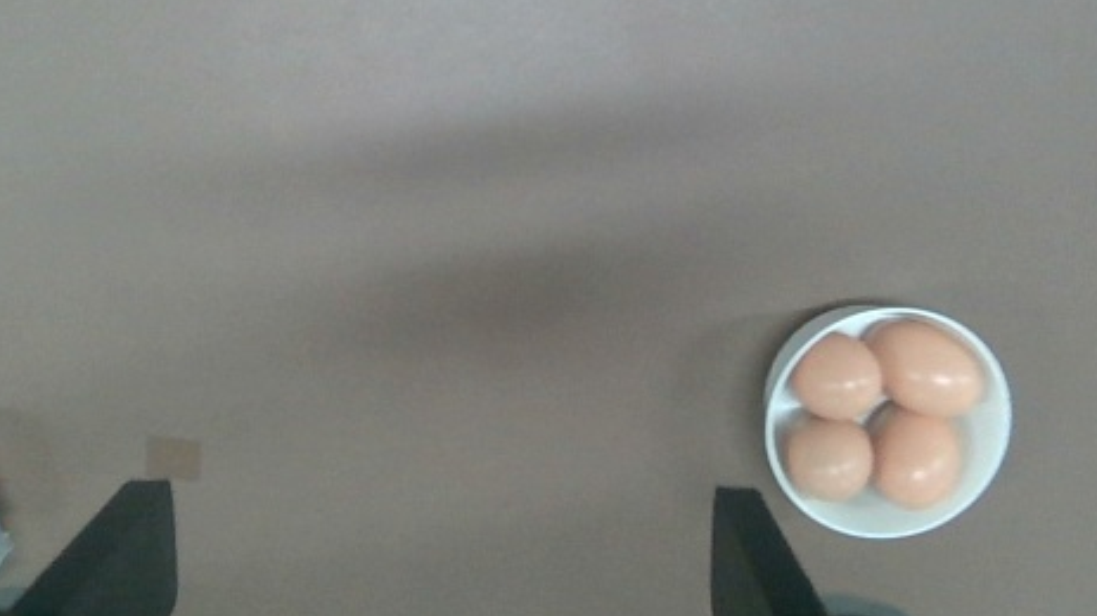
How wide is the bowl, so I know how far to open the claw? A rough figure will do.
~12cm
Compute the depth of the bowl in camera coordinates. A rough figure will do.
~46cm
